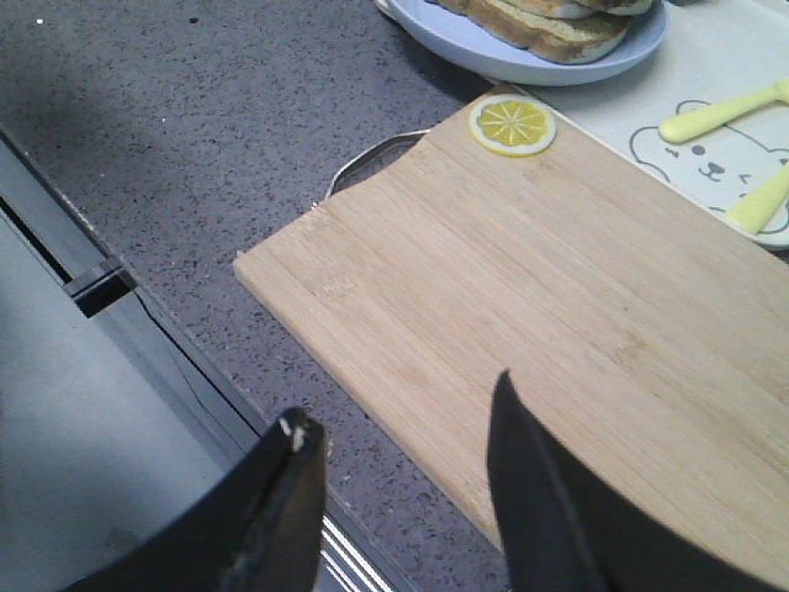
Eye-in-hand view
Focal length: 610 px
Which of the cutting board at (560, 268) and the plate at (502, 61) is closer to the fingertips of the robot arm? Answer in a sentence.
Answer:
Between the cutting board and the plate, my fingertips are closest to the cutting board.
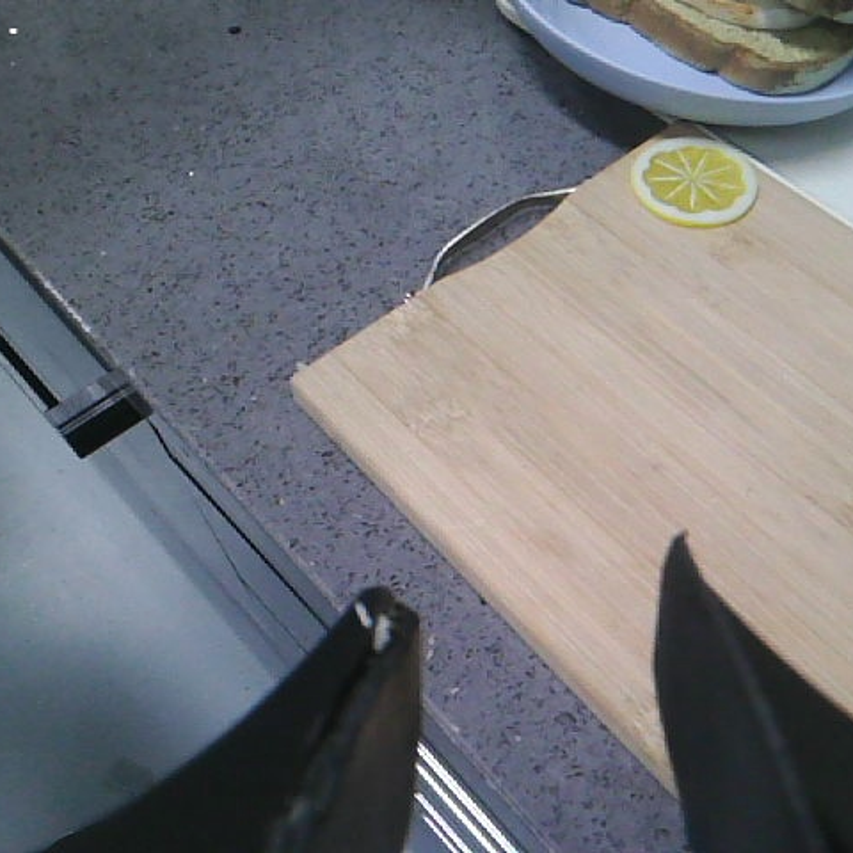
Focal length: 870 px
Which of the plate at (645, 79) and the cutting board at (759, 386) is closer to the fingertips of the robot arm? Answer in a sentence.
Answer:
Between the plate and the cutting board, my fingertips are closest to the cutting board.
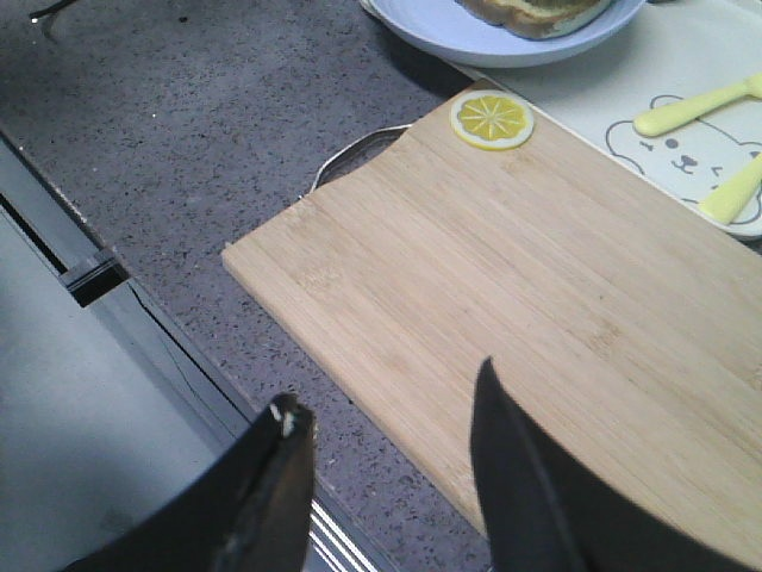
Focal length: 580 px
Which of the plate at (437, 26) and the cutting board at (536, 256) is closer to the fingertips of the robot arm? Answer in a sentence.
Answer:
Between the plate and the cutting board, my fingertips are closest to the cutting board.
